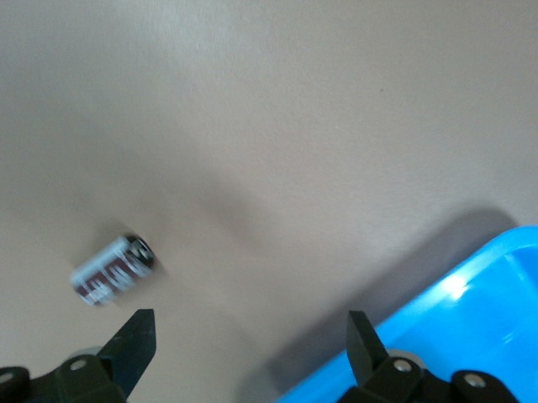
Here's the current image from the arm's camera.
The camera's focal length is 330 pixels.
> If the gripper moves left in the camera's view, relative to the electrolytic capacitor is it heading away from it or toward it?
A) away from it
B) toward it
B
> Would a gripper starting at the right edge of the image have less or more risk of hitting the electrolytic capacitor than one at the left edge?
A) more
B) less
B
